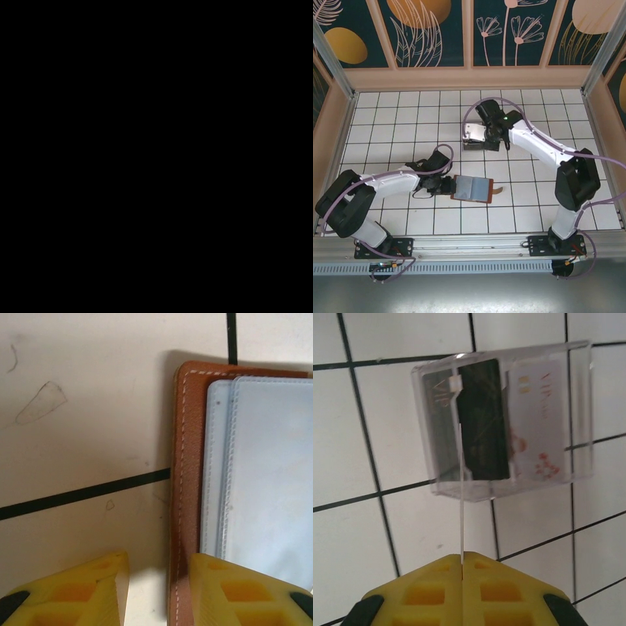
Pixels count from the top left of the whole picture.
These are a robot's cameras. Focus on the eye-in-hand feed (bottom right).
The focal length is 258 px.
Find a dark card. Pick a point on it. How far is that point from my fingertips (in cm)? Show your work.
Where the fingertips would meet: at (461, 567), depth ≈ 9.3 cm
Dark card: at (483, 420), depth ≈ 18.7 cm
Forward = object depth - fingertip depth = 18.7 - 9.3 = 9.4 cm
Right of the fingertips ≈ 1.8 cm
Down from the fingertips ≈ -7.2 cm
Total distance = sqrt(forward^2 + right^2 + down^2) = sqrt(9.4^2 + 1.8^2 + (-7.2)^2) = 12.0 cm
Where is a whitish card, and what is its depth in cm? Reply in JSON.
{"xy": [540, 417], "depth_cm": 19.1}
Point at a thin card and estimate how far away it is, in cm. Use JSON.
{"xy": [456, 476], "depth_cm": 20.6}
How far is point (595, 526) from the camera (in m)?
0.310
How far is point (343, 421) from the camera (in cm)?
19.0
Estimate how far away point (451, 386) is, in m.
0.187
